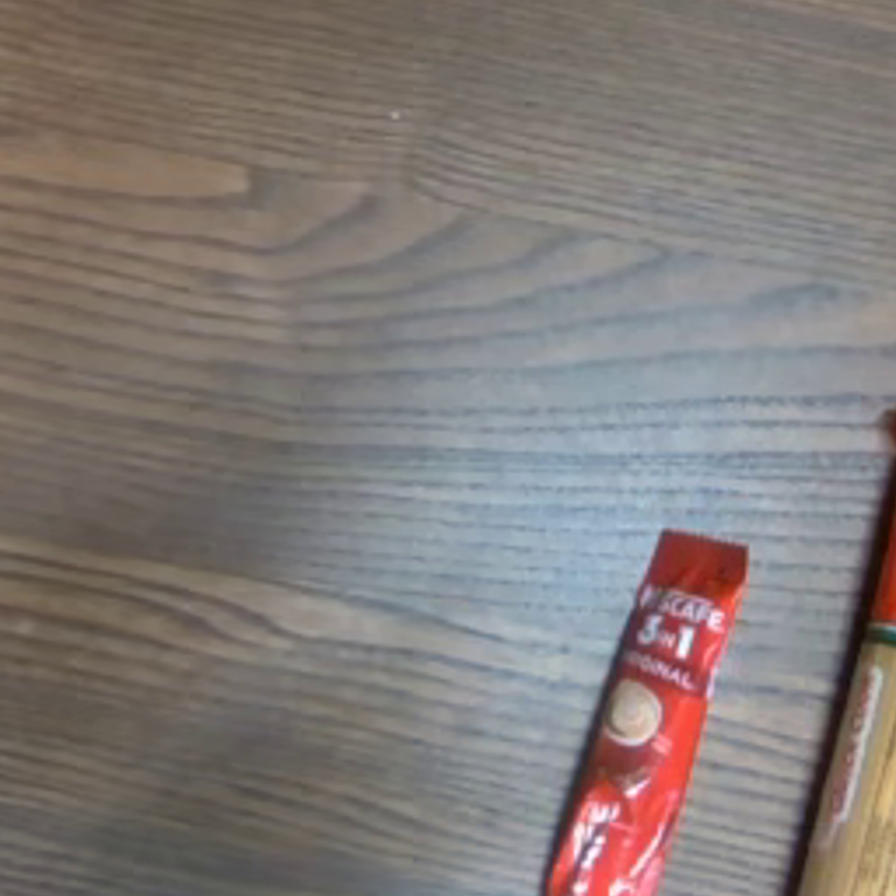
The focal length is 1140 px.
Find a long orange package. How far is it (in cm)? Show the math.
Pixel: (603, 880)
Edges: (591, 739), (692, 768)
Apparent size = √((692 - 591)² + (768 - 739)²) = 105 px
True size ≈ 2.8 cm
Distance = focal length · true size / apparent size = 1140 · 2.8 / 105 = 30.4 cm
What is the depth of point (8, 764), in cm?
31.3
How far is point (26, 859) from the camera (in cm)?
30.8
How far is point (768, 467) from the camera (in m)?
0.34
